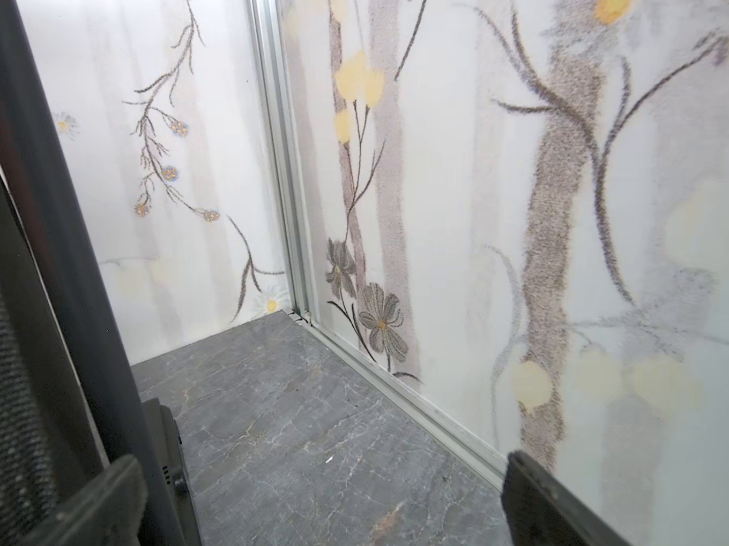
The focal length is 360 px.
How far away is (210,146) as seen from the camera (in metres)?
0.51

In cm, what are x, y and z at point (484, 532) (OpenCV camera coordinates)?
(8.8, 18.4, 28.9)

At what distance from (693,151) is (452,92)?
17.3cm

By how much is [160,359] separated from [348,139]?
1.324 feet

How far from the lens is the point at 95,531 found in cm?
7.0

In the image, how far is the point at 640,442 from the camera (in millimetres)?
291

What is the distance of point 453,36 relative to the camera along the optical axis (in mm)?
320

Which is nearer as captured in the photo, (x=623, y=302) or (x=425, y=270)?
(x=623, y=302)

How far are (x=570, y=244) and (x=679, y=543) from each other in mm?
210

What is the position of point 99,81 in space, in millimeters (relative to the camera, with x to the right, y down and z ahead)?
(-342, -232, 425)

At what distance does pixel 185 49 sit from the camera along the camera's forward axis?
47.1cm

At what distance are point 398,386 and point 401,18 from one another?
1.311 ft

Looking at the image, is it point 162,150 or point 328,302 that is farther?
point 328,302

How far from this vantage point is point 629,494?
30.8 centimetres

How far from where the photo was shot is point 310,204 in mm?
564

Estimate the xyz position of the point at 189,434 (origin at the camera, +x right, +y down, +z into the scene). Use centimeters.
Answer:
(-19.5, 16.9, 37.9)

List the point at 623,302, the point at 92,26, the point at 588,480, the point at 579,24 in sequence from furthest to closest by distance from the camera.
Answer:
the point at 92,26 > the point at 588,480 > the point at 623,302 > the point at 579,24

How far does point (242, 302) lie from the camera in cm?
58.3

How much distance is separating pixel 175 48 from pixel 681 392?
2.028ft

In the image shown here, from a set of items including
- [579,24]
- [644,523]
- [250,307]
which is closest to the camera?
[579,24]

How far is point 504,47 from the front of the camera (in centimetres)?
29.2

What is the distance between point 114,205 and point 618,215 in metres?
0.54

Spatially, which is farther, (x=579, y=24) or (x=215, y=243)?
(x=215, y=243)
